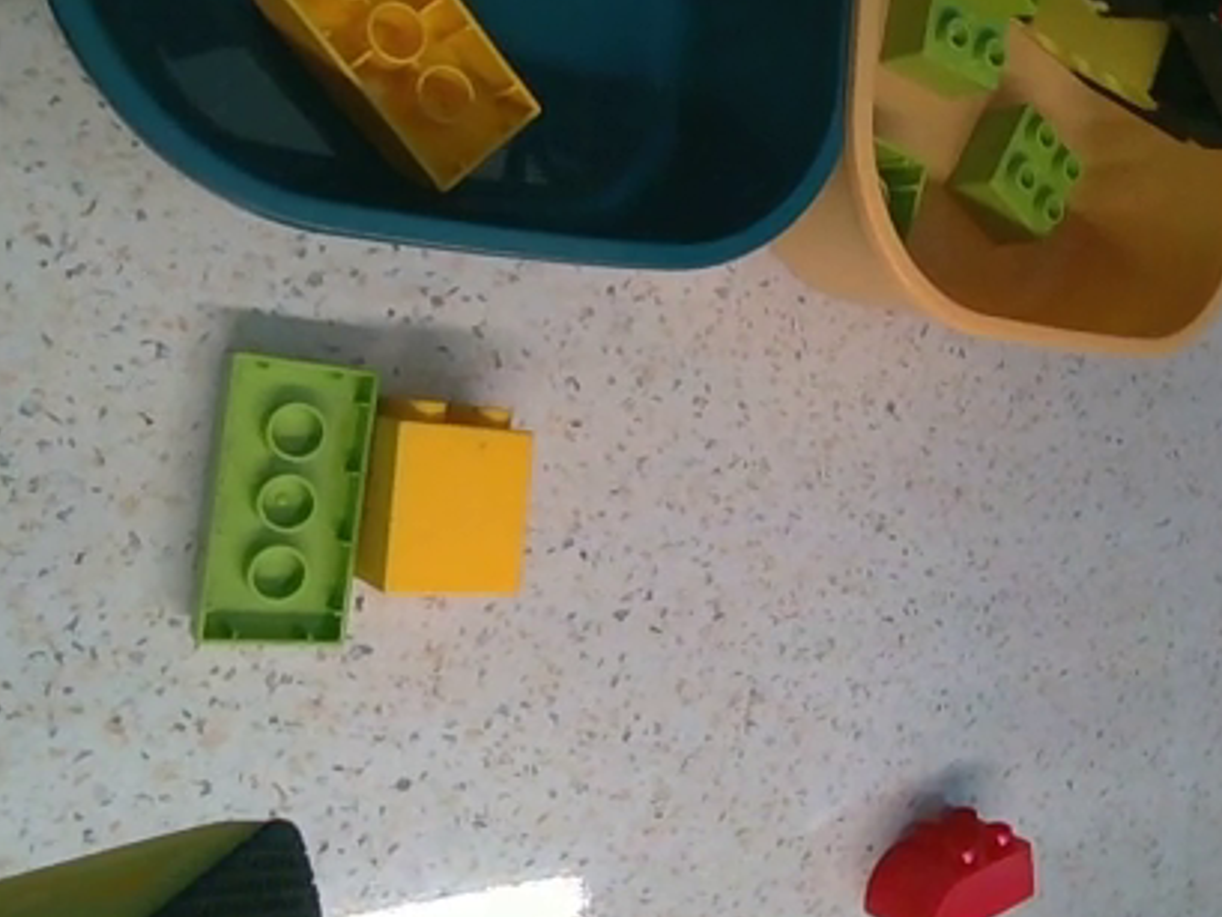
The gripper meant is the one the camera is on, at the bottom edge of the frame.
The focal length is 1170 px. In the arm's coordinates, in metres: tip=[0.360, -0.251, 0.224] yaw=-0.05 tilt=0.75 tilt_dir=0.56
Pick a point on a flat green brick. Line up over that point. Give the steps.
Flat green brick: pixel (282, 500)
Spot straight below the gripper: (235, 558)
Gap right in the image: about 0.010 m
Gap up in the image: about 0.013 m
Image right, in the arm's axes = (cos(yaw), sin(yaw)) = (cos(-0.05), sin(-0.05)) = (0.999, -0.050)
Image up, in the arm's axes = (-sin(yaw), cos(yaw)) = (0.050, 0.999)
Move = gap right * image right + gap up * image up = 0.010 * (0.999, -0.050) + 0.013 * (0.050, 0.999) = (0.011, 0.012) m
Target = tip + move = (0.360, -0.251) + (0.011, 0.012) = (0.371, -0.239) m
Distance to move = sqrt(0.011^2 + 0.012^2) = 0.016 m
Lined up before moving (within 0.02 m)? 0.016 < 0.02, so yes
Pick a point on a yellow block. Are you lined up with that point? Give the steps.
Yellow block: pixel (446, 500)
Spot straight below the gripper: (235, 558)
Gap right in the image: about 0.039 m
Gap up in the image: about 0.013 m
Image right, in the arm's axes = (cos(yaw), sin(yaw)) = (cos(-0.05), sin(-0.05)) = (0.999, -0.050)
Image up, in the arm's axes = (-sin(yaw), cos(yaw)) = (0.050, 0.999)
Move = gap right * image right + gap up * image up = 0.039 * (0.999, -0.050) + 0.013 * (0.050, 0.999) = (0.040, 0.011) m
Target = tip + move = (0.360, -0.251) + (0.040, 0.011) = (0.400, -0.240) m
Distance to move = sqrt(0.040^2 + 0.011^2) = 0.041 m
Lined up (within 0.02 m)? 0.041 >= 0.02, so no
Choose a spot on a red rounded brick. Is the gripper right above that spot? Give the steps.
Red rounded brick: pixel (951, 873)
Spot straight below the gripper: (235, 558)
Gap right in the image: about 0.202 m
Gap up in the image: about -0.116 m
Image right, in the arm's axes = (cos(yaw), sin(yaw)) = (cos(-0.05), sin(-0.05)) = (0.999, -0.050)
Image up, in the arm's axes = (-sin(yaw), cos(yaw)) = (0.050, 0.999)
Move = gap right * image right + gap up * image up = 0.202 * (0.999, -0.050) + (-0.116) * (0.050, 0.999) = (0.196, -0.126) m
Target = tip + move = (0.360, -0.251) + (0.196, -0.126) = (0.556, -0.377) m
Distance to move = sqrt(0.196^2 + (-0.126)^2) = 0.233 m
Lined up (within 0.02 m)? 0.233 >= 0.02, so no
